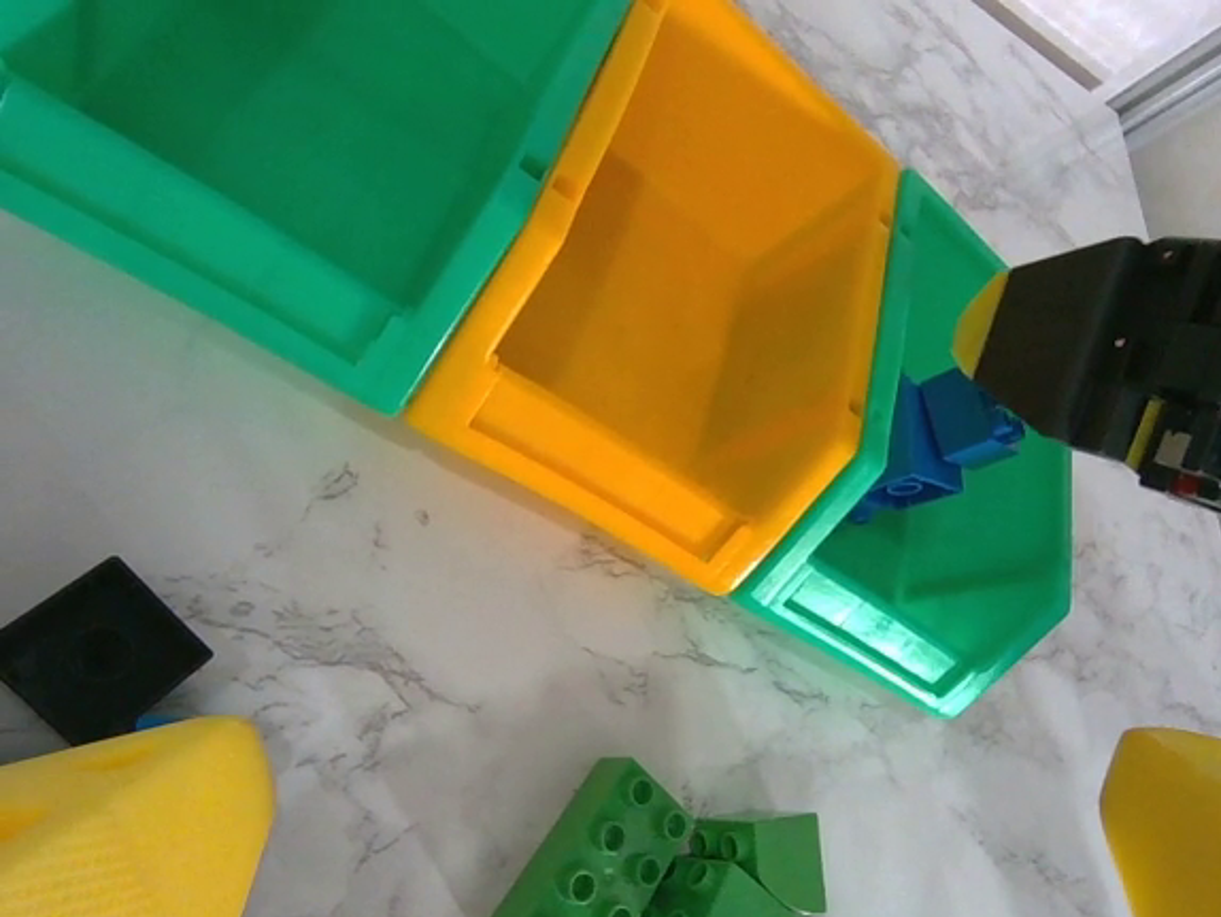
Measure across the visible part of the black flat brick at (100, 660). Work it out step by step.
Real size: about 3.2 cm
Opposite edges: (45, 600), (148, 713)
Size in pixels = sqrt((148 - 45)^2 + (713 - 600)^2) = 153 px
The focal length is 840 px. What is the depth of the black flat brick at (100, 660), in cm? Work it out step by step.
Depth = focal length * real size / size in pixels = 840 * 3.2 / 153 = 17.6 cm
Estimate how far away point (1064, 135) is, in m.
0.65
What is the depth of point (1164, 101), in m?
0.73
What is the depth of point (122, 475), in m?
0.21
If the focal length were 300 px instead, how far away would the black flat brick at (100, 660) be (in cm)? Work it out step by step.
Depth = focal length * real size / size in pixels = 300 * 3.2 / 153 = 6.3 cm
